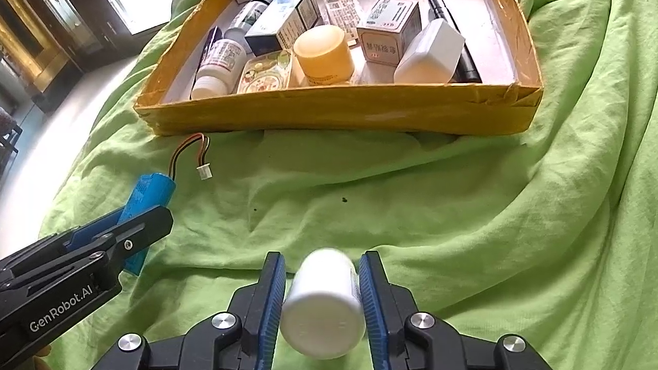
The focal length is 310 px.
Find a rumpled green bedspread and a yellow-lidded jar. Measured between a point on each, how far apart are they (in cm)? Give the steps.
Rumpled green bedspread: pixel (546, 246), depth ≈ 12.4 cm
Yellow-lidded jar: pixel (322, 55), depth ≈ 20.3 cm
Gap across the image ≈ 16.2 cm
Depth gap = 20.3 - 12.4 = 7.9 cm
Straight-line distance = √(gap across the image² + depth gap²) = √(16.2² + 7.9²) = 18.0 cm
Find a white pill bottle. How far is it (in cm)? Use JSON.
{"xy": [322, 302], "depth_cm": 9.8}
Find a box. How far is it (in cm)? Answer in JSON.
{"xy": [342, 109], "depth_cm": 18.5}
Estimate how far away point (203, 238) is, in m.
0.200
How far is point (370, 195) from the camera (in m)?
0.182
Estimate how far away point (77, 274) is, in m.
0.091
